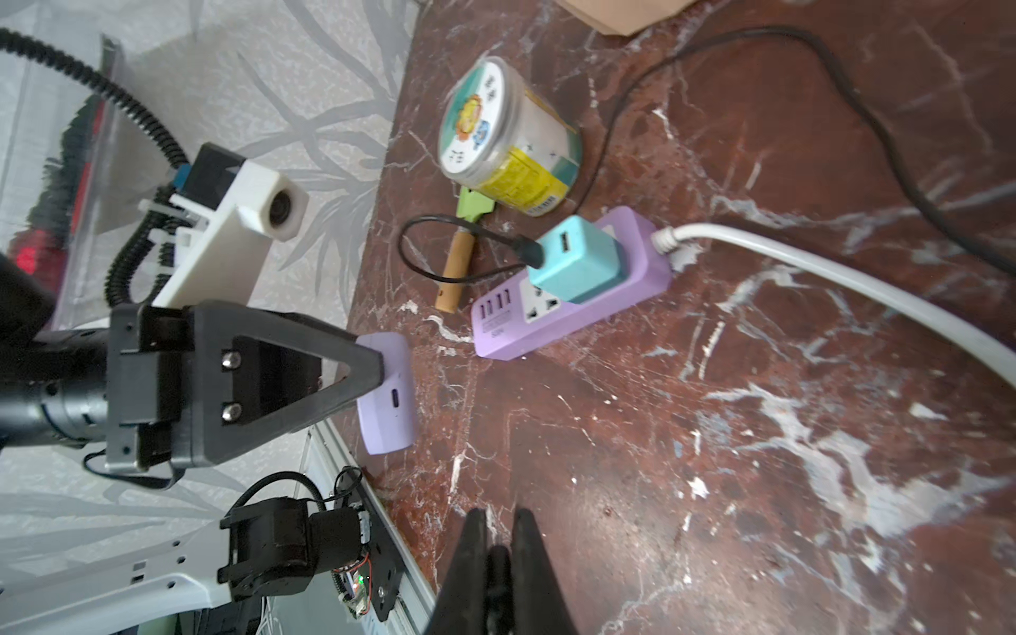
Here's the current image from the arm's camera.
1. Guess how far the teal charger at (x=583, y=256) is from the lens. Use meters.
about 0.185 m
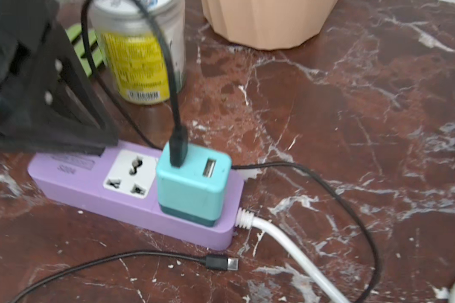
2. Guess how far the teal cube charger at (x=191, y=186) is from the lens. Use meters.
about 0.157 m
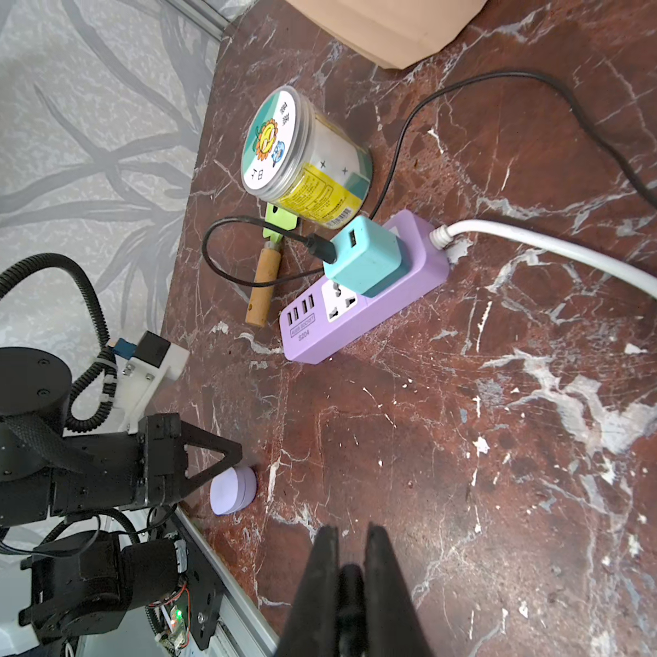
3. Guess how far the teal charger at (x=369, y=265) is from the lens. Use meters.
about 0.235 m
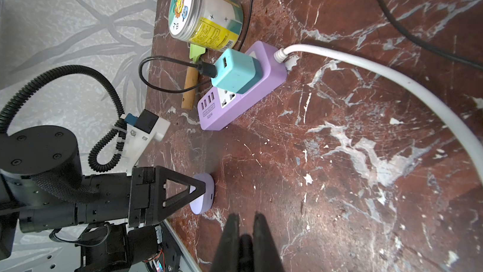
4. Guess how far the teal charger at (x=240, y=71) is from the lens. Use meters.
about 0.208 m
